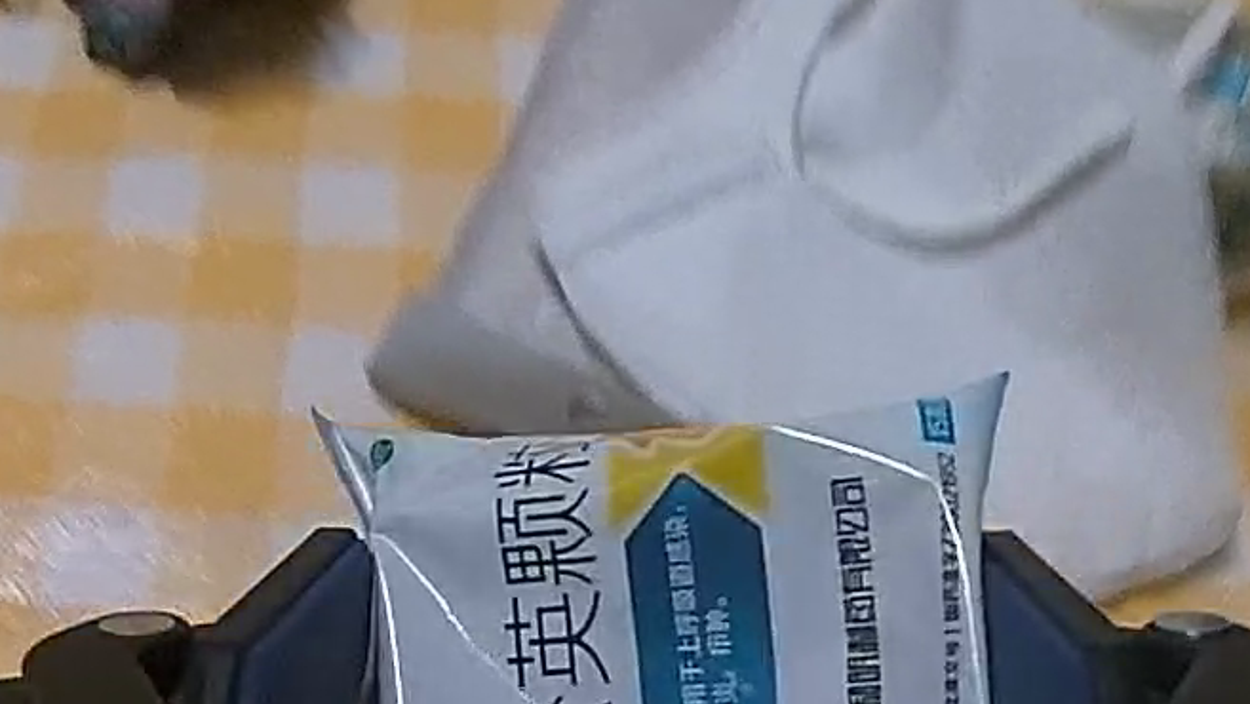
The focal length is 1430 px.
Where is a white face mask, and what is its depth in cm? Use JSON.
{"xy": [929, 166], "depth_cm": 25.1}
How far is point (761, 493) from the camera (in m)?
0.136
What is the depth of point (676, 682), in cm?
13.3
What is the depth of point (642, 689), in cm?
13.3
